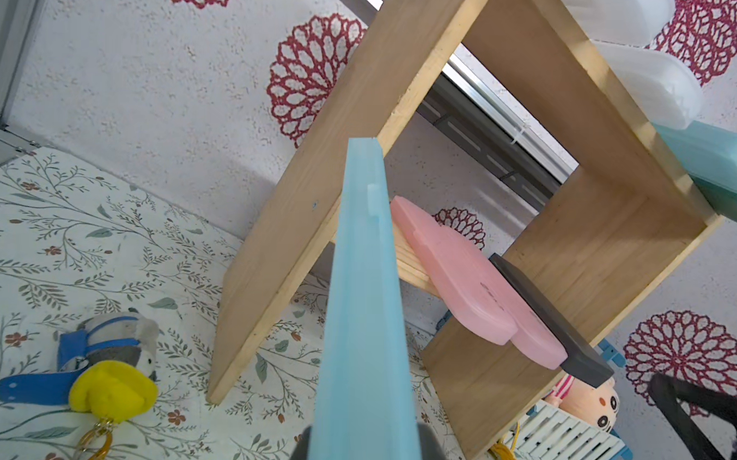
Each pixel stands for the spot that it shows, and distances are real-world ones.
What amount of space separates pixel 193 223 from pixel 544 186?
1.884ft

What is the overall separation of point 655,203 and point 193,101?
66.5 cm

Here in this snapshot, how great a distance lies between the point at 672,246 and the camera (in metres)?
0.428

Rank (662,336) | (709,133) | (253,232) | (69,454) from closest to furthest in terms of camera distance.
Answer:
(69,454)
(709,133)
(253,232)
(662,336)

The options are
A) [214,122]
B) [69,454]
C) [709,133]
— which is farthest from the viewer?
[214,122]

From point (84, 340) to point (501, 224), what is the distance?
69.3 centimetres

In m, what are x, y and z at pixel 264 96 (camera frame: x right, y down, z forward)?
(-0.165, -0.199, 0.592)

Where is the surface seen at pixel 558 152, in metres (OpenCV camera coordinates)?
(0.342, -0.130, 0.655)

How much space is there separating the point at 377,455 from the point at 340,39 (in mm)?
601

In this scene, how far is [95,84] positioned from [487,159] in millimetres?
604

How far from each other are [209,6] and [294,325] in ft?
1.438

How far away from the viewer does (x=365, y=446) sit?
65 mm

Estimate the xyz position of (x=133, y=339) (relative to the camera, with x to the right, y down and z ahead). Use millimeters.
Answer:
(-188, 83, 298)

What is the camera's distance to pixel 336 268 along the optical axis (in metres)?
0.102

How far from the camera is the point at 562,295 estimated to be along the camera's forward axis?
51.6 centimetres

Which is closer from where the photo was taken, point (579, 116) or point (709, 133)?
point (709, 133)

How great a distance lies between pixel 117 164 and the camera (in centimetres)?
59.1

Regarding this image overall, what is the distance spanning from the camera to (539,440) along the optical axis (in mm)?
605

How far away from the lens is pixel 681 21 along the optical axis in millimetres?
628

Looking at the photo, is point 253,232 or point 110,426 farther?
point 253,232

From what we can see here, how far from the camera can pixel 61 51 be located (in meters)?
0.527

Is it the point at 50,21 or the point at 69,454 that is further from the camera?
the point at 50,21

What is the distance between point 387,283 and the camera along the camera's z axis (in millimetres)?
94
